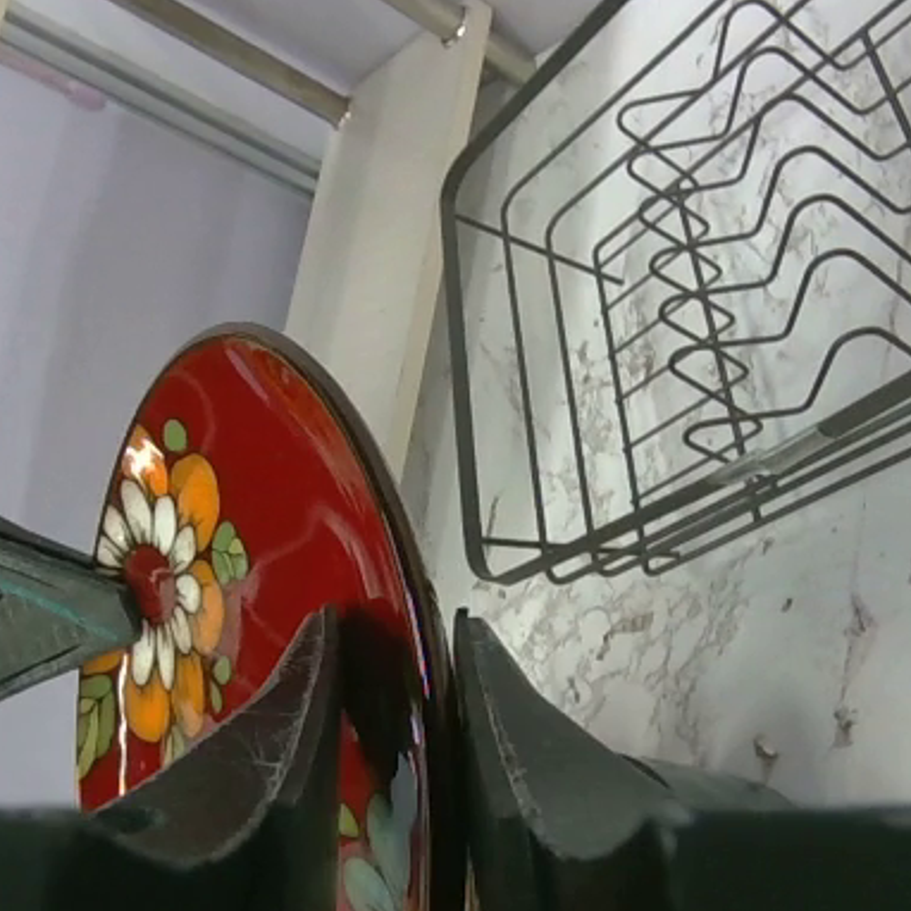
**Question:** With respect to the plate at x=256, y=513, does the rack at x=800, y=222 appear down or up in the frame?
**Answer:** Up.

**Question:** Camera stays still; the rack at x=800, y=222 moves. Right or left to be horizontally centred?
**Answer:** Left.

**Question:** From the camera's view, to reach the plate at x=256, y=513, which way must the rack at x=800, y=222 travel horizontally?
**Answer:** Left.

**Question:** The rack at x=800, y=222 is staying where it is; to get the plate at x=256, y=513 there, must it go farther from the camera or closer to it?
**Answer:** Farther.

